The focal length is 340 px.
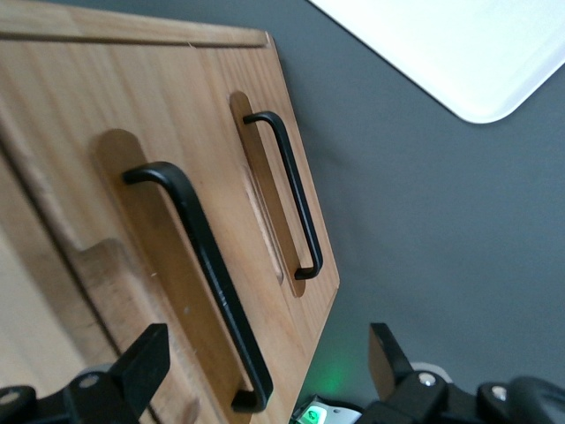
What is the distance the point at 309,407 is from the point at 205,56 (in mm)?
606

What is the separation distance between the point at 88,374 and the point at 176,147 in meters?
0.147

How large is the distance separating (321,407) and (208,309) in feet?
1.637

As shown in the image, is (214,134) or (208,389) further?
(214,134)

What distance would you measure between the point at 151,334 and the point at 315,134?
0.336m

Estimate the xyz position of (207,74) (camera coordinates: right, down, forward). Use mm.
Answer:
(-61, -105, 259)

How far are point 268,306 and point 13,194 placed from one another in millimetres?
205

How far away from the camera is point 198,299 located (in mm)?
210

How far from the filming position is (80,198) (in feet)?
0.502

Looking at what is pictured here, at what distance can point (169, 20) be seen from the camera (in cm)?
23.2

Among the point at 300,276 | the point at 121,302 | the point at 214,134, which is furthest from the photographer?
the point at 300,276

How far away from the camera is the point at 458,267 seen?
1.383ft

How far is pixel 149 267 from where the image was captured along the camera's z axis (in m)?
0.181

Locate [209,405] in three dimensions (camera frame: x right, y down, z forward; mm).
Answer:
(-47, 119, 208)

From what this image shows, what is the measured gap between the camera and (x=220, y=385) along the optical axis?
21.7cm

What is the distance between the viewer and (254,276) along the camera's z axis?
0.280m

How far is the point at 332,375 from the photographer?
1.926 feet

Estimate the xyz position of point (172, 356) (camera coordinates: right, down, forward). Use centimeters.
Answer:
(-6.4, 8.1, 19.1)

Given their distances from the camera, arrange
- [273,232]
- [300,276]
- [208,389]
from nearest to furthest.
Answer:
[208,389]
[273,232]
[300,276]

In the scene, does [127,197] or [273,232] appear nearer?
[127,197]

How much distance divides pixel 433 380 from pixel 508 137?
337 mm

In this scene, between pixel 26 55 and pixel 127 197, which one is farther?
pixel 127 197

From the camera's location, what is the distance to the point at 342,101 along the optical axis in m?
0.392
